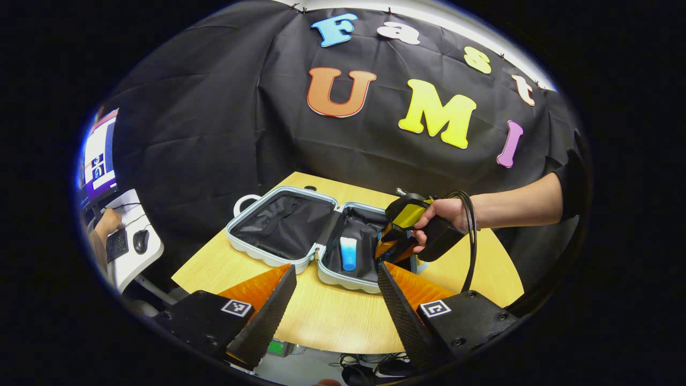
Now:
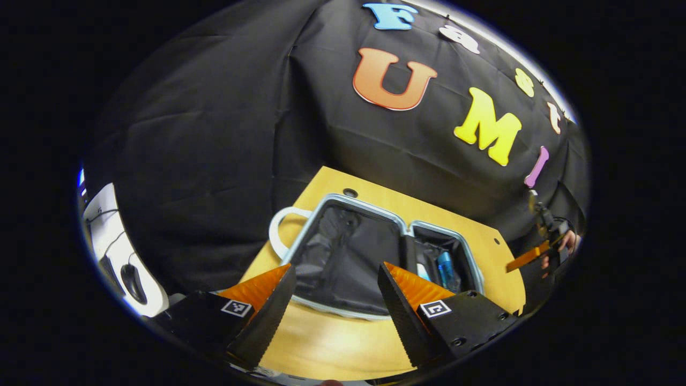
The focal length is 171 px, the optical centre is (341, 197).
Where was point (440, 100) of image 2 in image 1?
[382, 99]
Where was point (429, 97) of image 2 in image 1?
[371, 99]
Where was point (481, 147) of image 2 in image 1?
[431, 134]
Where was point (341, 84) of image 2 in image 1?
[298, 104]
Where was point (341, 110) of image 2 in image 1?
[301, 124]
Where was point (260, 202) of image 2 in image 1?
hidden
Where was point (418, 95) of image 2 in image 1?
[361, 99]
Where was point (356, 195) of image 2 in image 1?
[315, 189]
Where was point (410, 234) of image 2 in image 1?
[339, 210]
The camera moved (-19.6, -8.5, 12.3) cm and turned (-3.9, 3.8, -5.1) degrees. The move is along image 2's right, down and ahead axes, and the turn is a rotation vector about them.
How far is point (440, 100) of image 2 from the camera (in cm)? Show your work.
Same point in image 1: (382, 99)
Lens distortion: too large to triangulate
Estimated depth ≈ 46.3 cm
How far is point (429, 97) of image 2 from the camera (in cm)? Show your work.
Same point in image 1: (371, 99)
Lens distortion: too large to triangulate
Estimated depth ≈ 47.1 cm
